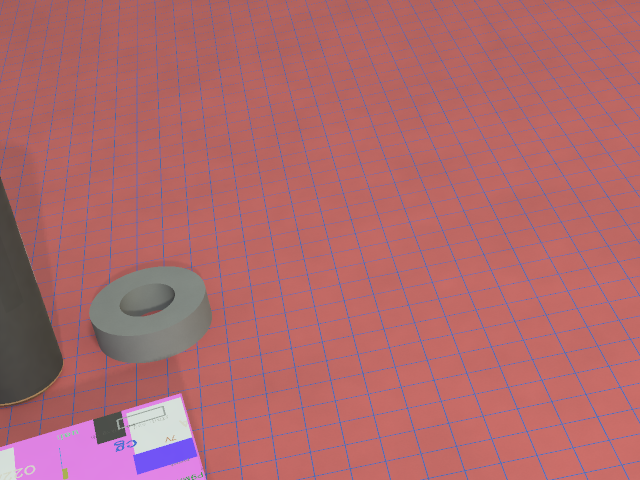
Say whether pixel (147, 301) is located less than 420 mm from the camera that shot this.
Nope.
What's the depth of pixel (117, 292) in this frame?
About 703 mm.
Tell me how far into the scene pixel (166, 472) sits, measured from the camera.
About 507 mm.
